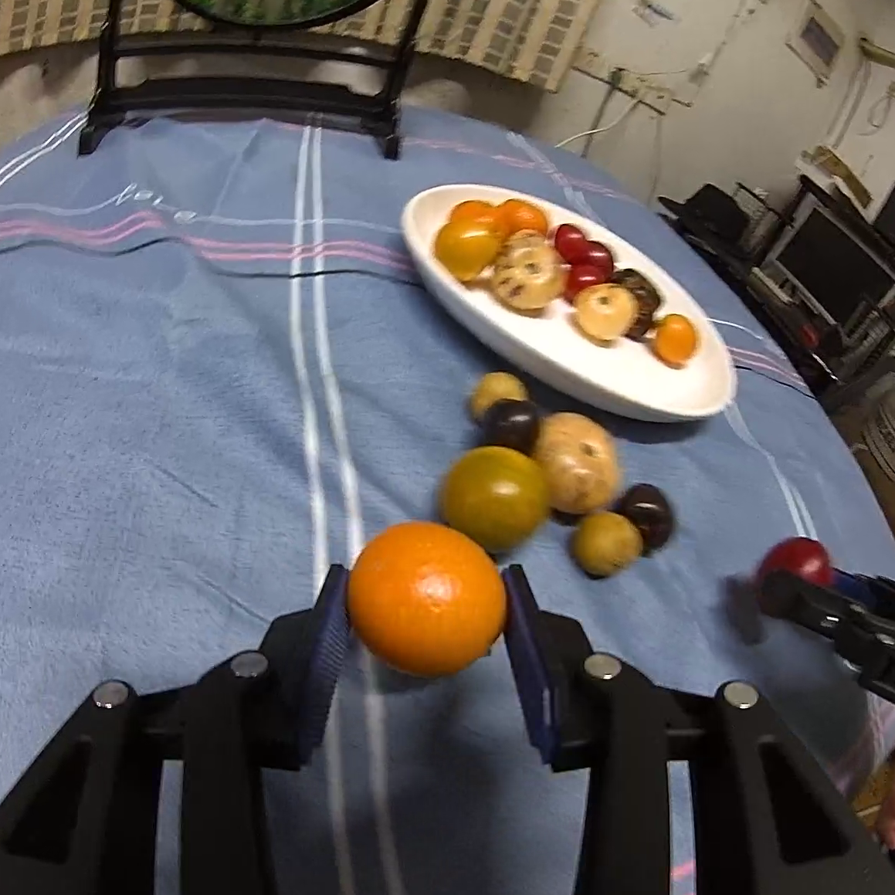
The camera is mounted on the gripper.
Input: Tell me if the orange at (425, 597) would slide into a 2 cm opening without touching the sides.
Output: No
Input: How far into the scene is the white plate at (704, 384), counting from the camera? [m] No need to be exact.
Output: Approximately 0.29 m.
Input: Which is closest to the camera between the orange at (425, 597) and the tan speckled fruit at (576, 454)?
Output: The orange is closest.
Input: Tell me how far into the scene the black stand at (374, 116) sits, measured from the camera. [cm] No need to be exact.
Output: About 46 cm from the camera.
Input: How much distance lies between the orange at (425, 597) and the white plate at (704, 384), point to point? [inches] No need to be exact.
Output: I get 11 in.
